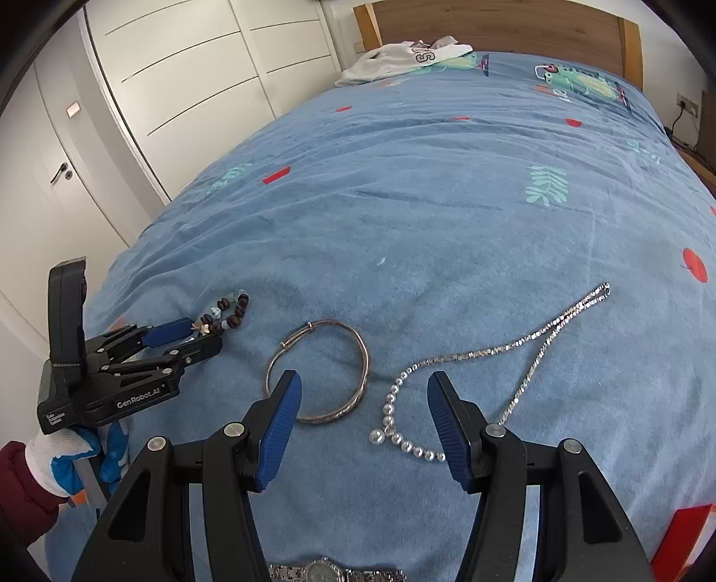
quick q: the spot at pixel (424,160) under 19 cm from the cam?
=> no
I need to know which of the spot at pixel (432,337) and the spot at pixel (455,263) is farther from the camera. Reply in plain English.
=> It would be the spot at pixel (455,263).
Please tell me whether the spot at pixel (430,99) or the spot at pixel (267,376) is farther from the camera. Reply in plain English.
=> The spot at pixel (430,99) is the more distant one.
From this vantage point, how far off is the spot at pixel (381,108)? Reply in plain English.
=> Somewhere near 48.9 cm.
Using depth, how far is the spot at pixel (430,99) from the spot at pixel (237,96)? Reply in plain English.
=> Around 99.8 cm, point to point.
